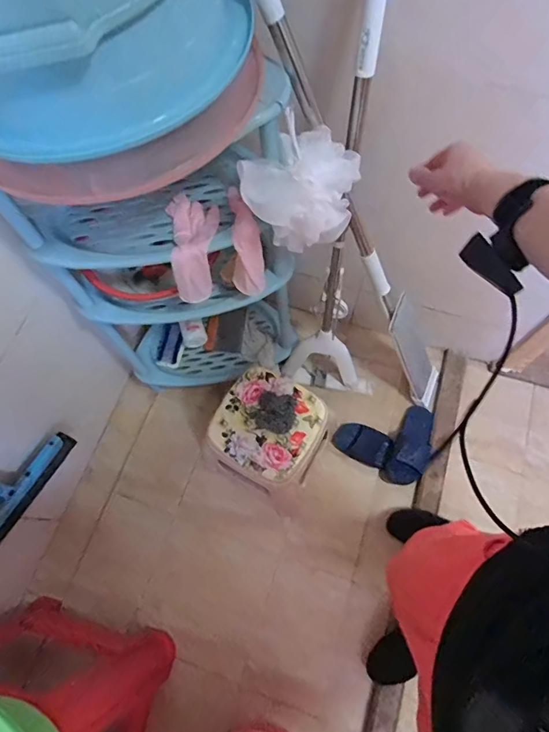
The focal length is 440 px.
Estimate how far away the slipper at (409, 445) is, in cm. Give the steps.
Opposite edges: (427, 409), (395, 485)
Physical span across the line of sight ≈ 22.9 cm
Span in pixels = sqrt((427 - 395)^2 + (485 - 409)^2) = 82 px
Distance from the camera = focal length * physical span / span in pixels = 440 * 22.9 / 82 = 122.9 cm
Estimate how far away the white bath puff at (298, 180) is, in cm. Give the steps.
Opposite edges: (240, 160), (331, 242)
Physical span across the line of sight ≈ 18.3 cm
Span in pixels = sqrt((331 - 240)^2 + (242 - 160)^2) = 122 px
Distance from the camera = focal length * physical span / span in pixels = 440 * 18.3 / 122 = 66.0 cm
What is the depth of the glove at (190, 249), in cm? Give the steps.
Opposite edges: (187, 197), (187, 303)
Physical span across the line of sight ≈ 19.5 cm
Span in pixels = 303 - 197 = 106 px
Distance from the camera = focal length * physical span / span in pixels = 440 * 19.5 / 106 = 80.9 cm
